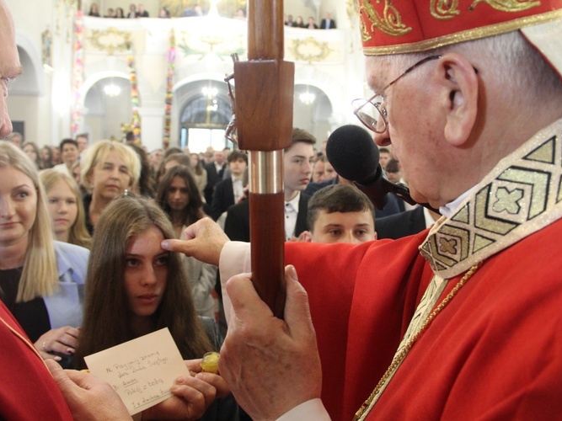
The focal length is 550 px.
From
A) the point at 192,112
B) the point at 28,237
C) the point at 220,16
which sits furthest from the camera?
the point at 192,112

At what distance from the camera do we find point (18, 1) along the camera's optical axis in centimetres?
1043

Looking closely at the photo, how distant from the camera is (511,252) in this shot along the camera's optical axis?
0.85m

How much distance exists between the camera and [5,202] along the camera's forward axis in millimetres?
2122

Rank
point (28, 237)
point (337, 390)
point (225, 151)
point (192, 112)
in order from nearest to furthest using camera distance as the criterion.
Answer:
1. point (337, 390)
2. point (28, 237)
3. point (225, 151)
4. point (192, 112)

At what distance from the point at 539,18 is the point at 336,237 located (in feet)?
5.75

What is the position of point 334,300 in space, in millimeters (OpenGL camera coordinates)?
(144, -243, -1480)

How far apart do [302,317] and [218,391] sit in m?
0.76

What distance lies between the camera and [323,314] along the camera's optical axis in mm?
1480

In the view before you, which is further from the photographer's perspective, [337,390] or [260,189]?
[337,390]

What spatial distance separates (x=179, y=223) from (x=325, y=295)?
2.09m

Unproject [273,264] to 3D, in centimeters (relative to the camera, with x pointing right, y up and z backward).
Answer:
(-1, -10, -97)

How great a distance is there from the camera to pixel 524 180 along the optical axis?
839 mm

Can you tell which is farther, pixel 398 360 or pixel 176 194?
pixel 176 194

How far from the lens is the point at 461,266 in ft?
3.16

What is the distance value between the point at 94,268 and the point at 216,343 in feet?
1.81

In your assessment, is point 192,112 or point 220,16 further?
point 192,112

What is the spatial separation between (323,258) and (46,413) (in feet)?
2.75

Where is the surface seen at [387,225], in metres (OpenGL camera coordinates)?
(0.62, -0.09, -3.20)

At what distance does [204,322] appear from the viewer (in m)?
2.14

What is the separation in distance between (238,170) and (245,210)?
3436mm

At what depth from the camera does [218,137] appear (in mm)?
20908

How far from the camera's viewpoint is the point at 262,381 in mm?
1016
